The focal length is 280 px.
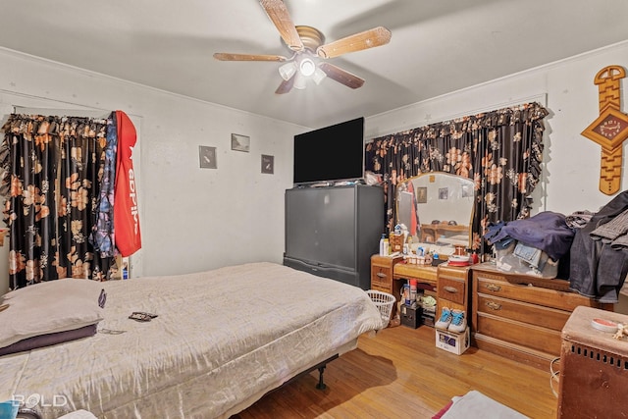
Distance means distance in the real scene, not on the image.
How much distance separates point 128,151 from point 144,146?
0.29 m

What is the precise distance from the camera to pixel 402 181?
3.52 metres

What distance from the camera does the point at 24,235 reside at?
2322mm

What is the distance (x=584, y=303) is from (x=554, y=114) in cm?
162

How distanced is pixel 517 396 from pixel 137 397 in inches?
89.3

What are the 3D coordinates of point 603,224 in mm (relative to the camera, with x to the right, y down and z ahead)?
(1951, 99, 1877)

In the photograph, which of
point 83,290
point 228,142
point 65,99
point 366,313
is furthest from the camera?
point 228,142

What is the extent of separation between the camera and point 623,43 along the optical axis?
2143 mm

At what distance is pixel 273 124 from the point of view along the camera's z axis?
403cm

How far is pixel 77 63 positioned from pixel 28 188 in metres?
1.16

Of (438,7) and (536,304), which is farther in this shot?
(536,304)

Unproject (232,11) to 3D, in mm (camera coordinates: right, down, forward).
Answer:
(-523, -1266, 1782)

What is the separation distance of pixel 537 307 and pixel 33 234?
4153mm

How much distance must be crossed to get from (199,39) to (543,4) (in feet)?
7.54

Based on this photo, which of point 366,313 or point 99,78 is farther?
point 99,78

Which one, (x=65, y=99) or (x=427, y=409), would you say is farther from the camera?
(x=65, y=99)

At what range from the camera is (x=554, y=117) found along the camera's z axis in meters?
2.50

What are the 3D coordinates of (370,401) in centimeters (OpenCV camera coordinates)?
(37, 127, 185)

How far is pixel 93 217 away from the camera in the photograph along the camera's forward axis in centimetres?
258

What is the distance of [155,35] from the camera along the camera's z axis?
6.69ft

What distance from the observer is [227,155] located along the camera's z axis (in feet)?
11.7

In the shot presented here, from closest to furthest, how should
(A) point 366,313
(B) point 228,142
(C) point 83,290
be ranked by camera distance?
(C) point 83,290, (A) point 366,313, (B) point 228,142

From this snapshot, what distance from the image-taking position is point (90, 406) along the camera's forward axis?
102 cm
